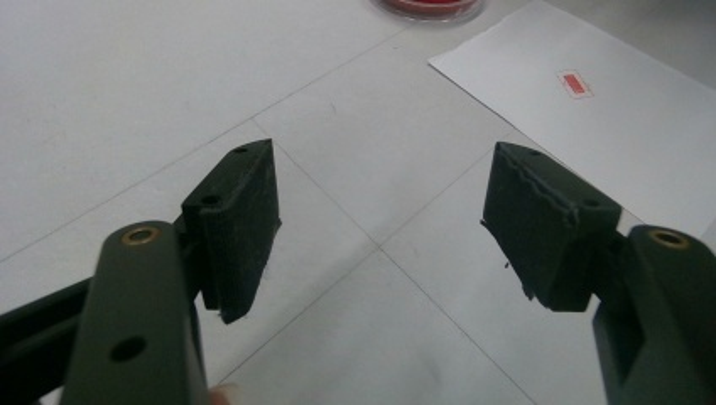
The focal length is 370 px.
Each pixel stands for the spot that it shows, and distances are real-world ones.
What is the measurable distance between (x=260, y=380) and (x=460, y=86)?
0.556 feet

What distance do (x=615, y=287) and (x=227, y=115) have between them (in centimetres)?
17.2

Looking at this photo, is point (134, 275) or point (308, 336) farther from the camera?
point (308, 336)

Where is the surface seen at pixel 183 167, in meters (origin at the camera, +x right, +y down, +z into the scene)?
(-0.080, -0.016, 0.167)

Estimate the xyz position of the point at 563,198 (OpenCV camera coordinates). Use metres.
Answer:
(0.043, -0.001, 0.077)

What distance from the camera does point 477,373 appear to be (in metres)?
0.13

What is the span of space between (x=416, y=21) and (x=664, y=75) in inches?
5.76

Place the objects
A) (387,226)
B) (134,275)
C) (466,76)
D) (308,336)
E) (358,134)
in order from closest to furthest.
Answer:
(134,275) → (308,336) → (387,226) → (358,134) → (466,76)

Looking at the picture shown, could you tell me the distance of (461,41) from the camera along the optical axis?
0.717 feet

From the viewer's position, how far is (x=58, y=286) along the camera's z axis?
0.452ft

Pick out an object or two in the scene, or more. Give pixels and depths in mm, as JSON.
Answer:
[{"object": "paper", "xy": [608, 108], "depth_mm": 194}]

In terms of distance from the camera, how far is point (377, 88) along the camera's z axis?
19.6 centimetres

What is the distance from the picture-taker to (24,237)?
14.7 centimetres

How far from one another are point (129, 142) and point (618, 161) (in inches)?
9.26

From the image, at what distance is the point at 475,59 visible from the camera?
21.0cm

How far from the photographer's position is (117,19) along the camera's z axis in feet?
0.71

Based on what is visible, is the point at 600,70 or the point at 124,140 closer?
the point at 124,140

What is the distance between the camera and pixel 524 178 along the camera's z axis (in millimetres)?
90
